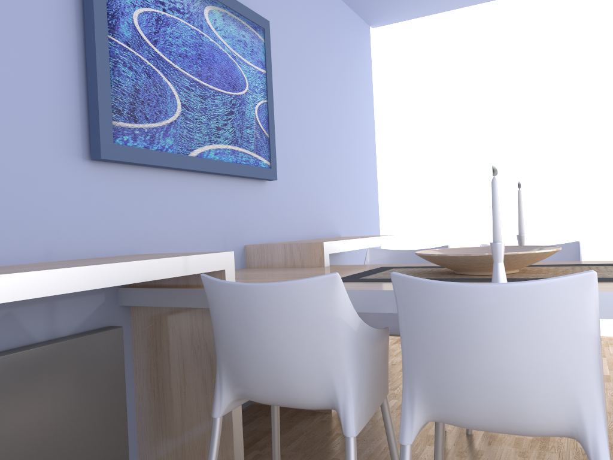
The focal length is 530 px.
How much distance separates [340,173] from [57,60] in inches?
96.4

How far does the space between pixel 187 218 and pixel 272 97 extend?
3.19 ft

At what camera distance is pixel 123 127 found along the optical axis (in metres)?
1.99

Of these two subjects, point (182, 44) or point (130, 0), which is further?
point (182, 44)

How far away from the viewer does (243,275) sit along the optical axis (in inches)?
91.0

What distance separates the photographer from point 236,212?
276cm

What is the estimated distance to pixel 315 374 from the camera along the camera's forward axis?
1.39 meters

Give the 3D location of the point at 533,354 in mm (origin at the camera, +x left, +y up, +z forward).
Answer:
(-481, -264, 1123)

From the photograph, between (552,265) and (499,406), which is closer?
(499,406)

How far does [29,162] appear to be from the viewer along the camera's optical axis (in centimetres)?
172

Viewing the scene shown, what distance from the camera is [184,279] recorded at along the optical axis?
1953 mm

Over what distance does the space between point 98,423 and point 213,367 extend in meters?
0.42

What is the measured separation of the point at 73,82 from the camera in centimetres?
189

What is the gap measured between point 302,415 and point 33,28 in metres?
1.99

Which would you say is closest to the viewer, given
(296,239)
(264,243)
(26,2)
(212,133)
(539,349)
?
(539,349)

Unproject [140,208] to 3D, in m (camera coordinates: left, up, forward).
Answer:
(0.67, 0.09, 2.15)

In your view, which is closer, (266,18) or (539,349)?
(539,349)

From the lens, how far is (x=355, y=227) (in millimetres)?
4224

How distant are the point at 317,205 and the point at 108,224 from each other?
6.00 feet

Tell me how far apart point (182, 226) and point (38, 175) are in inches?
28.5

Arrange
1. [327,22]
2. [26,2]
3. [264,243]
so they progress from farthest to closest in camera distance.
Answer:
[327,22] > [264,243] > [26,2]

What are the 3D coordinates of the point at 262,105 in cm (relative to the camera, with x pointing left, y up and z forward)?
(24, 68, 290)

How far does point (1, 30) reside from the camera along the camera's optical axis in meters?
1.65
